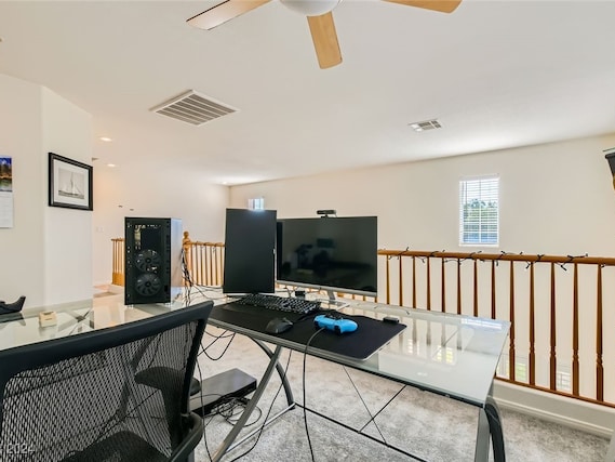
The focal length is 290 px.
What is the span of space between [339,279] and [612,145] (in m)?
4.20

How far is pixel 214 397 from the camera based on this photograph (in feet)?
6.54

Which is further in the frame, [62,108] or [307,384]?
[62,108]

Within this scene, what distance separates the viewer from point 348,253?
1541 millimetres

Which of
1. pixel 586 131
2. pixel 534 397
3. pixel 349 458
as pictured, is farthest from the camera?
pixel 586 131

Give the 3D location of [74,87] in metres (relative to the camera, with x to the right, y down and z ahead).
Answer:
(-1.97, -1.22, 2.57)

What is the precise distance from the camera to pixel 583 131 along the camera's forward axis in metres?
3.33

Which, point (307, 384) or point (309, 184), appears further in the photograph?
point (309, 184)

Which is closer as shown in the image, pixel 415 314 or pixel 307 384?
pixel 415 314

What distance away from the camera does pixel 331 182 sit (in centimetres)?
617

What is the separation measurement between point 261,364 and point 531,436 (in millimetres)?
1996

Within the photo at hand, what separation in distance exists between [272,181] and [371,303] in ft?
18.7

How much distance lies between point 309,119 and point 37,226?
106 inches

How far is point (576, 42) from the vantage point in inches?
71.1

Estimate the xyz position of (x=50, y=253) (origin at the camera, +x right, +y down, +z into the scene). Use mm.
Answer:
(-2307, 205, 2743)

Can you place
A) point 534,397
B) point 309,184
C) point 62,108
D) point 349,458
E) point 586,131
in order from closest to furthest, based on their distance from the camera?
point 349,458, point 534,397, point 62,108, point 586,131, point 309,184

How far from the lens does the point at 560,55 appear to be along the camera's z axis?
195 centimetres

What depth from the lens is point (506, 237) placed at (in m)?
4.18

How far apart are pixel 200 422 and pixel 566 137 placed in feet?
15.8

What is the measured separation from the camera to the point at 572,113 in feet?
9.32

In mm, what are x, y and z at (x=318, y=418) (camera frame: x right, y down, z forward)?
(74, 1206, 1887)

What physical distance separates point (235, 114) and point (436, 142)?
2.62 meters

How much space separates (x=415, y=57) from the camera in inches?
80.5
